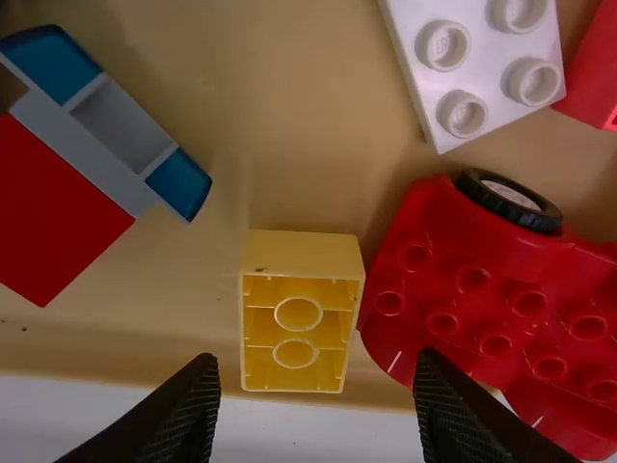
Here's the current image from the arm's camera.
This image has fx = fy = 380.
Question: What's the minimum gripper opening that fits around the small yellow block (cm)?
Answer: 3.3

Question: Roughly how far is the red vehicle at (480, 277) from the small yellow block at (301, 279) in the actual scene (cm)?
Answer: 4.8

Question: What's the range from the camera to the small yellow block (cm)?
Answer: 10.4

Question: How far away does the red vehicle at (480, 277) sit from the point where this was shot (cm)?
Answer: 10.0

